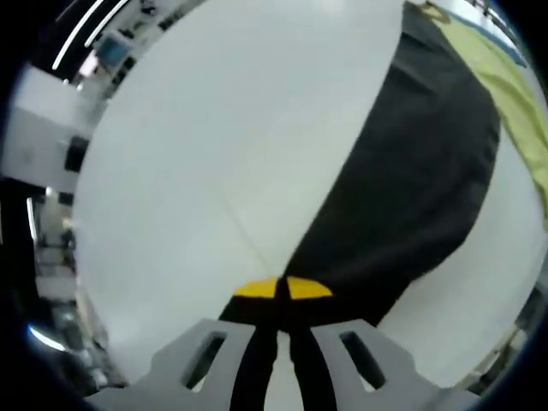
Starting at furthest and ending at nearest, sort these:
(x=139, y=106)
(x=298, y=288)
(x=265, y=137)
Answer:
(x=139, y=106) > (x=265, y=137) > (x=298, y=288)

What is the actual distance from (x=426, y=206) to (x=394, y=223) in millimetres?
28

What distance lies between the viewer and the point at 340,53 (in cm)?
13.1

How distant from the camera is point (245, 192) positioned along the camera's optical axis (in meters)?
0.14

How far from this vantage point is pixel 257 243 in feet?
0.43

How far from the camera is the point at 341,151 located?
0.398 ft

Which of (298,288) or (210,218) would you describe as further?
(210,218)

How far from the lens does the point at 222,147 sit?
0.504ft

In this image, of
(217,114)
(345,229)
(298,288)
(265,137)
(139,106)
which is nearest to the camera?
(298,288)

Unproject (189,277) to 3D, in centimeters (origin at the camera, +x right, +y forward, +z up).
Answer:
(-8.8, 14.9, -7.4)

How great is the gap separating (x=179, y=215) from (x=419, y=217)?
20.4 cm

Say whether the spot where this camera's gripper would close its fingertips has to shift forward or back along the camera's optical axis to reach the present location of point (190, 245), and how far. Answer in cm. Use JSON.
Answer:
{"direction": "forward", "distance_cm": 2.8}

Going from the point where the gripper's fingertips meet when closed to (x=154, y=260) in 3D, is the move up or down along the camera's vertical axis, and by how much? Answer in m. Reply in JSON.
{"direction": "down", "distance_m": 0.021}

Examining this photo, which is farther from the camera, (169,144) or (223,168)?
(169,144)

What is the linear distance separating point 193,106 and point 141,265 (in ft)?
0.70

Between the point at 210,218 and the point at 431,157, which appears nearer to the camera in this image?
the point at 431,157

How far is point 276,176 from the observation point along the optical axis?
0.439 feet

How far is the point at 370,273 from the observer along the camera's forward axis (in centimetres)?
10.5

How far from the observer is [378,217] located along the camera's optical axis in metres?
0.11

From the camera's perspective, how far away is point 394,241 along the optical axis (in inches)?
4.07

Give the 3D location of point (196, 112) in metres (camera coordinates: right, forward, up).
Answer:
(-0.096, 0.174, 0.100)

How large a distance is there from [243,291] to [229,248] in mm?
57

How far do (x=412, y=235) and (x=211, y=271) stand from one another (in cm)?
15.9

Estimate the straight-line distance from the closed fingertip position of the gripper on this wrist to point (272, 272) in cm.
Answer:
0.4

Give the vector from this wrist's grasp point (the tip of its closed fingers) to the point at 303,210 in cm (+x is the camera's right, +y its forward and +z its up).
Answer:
(1.8, 0.0, 4.4)

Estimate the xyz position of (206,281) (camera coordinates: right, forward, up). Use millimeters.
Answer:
(-67, 142, -72)

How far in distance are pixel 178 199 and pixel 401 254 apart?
0.20 m
